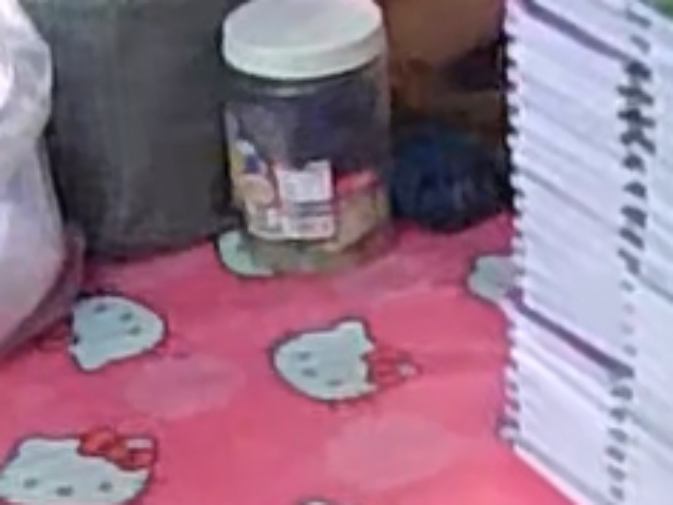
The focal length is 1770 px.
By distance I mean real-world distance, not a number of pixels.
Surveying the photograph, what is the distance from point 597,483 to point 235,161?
0.320m

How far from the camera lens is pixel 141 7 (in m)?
1.051

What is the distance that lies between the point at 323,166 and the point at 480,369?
15.9 centimetres

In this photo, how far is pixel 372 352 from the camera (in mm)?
1022

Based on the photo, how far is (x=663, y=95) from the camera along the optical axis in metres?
0.751

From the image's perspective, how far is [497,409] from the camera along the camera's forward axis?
97.3 centimetres

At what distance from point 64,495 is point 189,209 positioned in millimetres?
245

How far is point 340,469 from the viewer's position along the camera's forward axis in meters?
0.942

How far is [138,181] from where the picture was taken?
110.8 cm

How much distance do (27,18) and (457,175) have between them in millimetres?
300

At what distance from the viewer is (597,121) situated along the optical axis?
0.807m

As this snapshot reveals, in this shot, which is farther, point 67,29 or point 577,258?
point 67,29

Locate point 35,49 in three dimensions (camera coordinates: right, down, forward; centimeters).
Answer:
(-17.6, -11.9, 103.0)

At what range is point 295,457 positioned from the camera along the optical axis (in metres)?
0.953

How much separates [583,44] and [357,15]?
0.294m

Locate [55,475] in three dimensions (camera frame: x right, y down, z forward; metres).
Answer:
(-0.149, 0.119, 0.941)

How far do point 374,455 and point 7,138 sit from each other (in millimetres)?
269

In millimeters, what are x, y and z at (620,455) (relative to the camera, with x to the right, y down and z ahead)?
(130, 93, 859)

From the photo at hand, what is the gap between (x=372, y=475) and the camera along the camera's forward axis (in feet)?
3.062

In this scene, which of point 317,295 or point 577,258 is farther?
point 317,295
